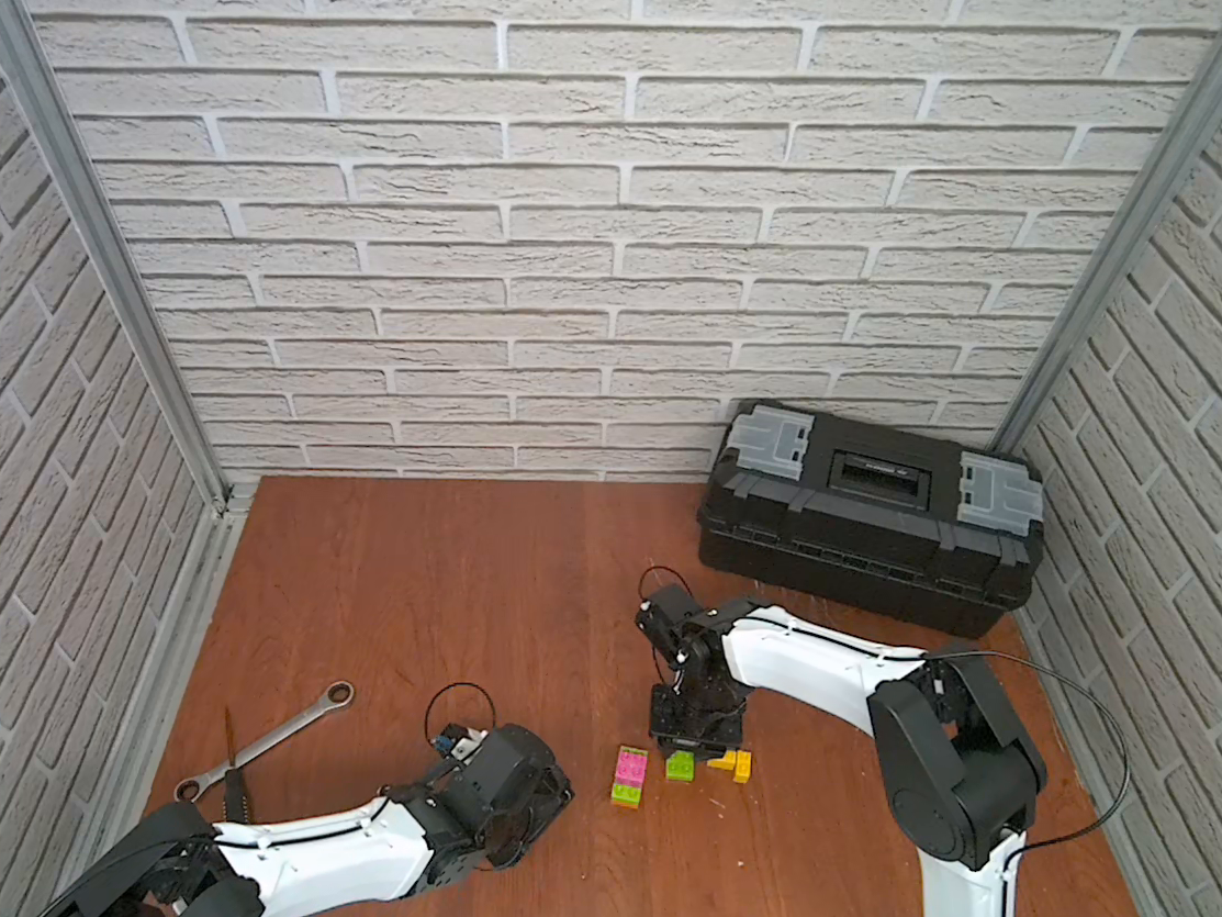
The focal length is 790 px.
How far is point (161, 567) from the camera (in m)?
1.11
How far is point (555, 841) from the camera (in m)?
0.89
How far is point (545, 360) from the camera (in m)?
1.09
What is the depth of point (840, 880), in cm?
86.8
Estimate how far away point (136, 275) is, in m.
0.98
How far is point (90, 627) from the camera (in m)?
0.94
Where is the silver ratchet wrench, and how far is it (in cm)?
(338, 697), 99.2 cm
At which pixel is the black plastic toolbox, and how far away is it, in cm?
(909, 527), 96.6 cm
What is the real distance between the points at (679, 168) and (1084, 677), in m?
0.81
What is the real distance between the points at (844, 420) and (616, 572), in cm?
39.5
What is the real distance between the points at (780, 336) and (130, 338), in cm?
84.7
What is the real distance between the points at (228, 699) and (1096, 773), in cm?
109.2
